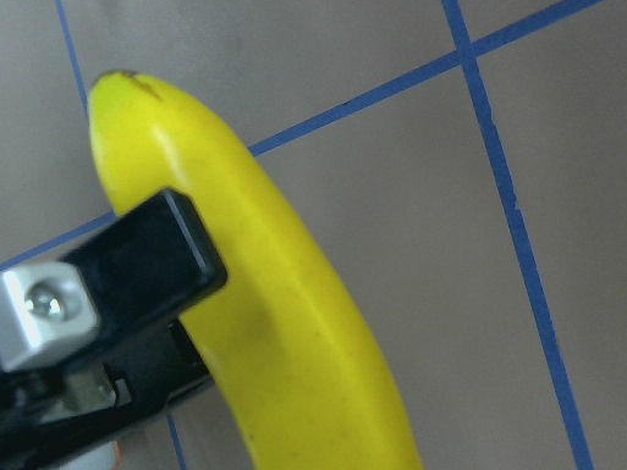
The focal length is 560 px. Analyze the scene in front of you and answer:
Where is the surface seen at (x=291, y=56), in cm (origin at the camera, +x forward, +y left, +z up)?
(44.2, 1.7, 14.0)

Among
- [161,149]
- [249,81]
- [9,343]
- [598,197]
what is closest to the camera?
[9,343]

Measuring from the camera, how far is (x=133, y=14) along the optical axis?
1.769 ft

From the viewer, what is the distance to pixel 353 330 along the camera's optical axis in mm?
119

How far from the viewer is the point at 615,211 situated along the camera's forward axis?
32.8cm

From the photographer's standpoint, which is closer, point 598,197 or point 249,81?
point 598,197

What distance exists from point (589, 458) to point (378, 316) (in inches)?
6.45

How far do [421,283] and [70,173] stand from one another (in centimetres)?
43.7

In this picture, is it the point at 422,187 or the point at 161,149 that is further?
the point at 422,187

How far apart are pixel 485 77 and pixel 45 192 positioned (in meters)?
0.535

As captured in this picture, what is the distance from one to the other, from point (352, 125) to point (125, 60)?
27.1 centimetres

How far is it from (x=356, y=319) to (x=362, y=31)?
32.7 centimetres

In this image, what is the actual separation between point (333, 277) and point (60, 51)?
60.5 centimetres

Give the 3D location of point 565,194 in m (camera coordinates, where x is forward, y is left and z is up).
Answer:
(0.343, -0.152, 0.024)

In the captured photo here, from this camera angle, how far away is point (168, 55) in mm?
520

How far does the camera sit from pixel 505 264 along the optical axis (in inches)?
14.51

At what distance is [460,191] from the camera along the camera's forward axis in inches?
14.94

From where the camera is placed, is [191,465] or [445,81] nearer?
[445,81]

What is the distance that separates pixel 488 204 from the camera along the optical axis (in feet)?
1.214

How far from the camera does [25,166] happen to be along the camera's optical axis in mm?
691

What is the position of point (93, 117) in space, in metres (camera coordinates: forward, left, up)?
(0.138, 0.054, 0.029)

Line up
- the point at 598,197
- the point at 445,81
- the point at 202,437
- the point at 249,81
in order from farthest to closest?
the point at 202,437
the point at 249,81
the point at 445,81
the point at 598,197

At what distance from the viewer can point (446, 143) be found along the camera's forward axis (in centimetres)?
38.0
